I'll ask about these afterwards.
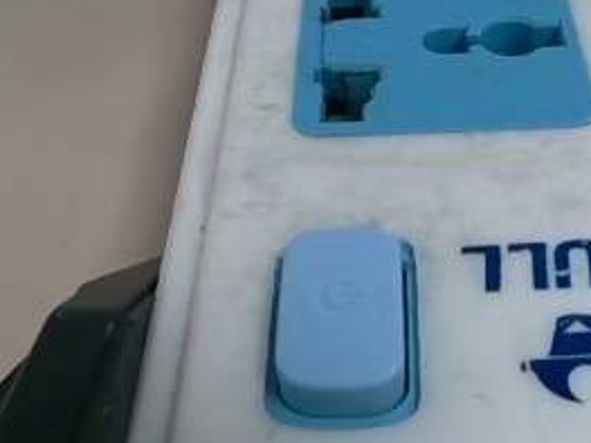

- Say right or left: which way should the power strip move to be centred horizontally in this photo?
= left
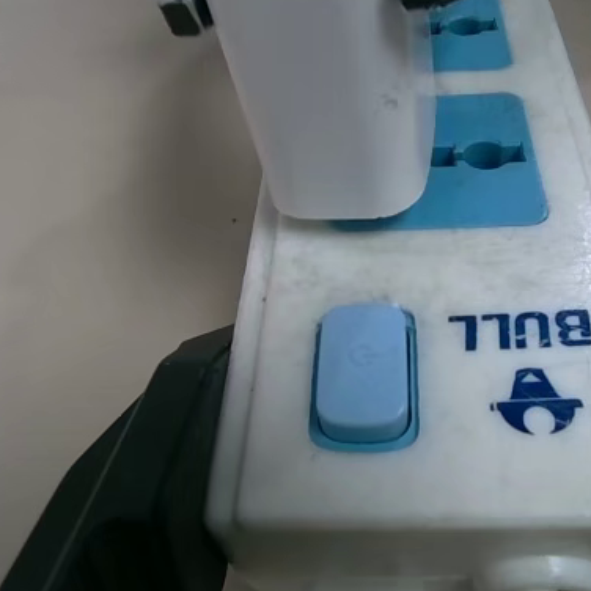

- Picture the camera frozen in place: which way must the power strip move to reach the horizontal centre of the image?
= left
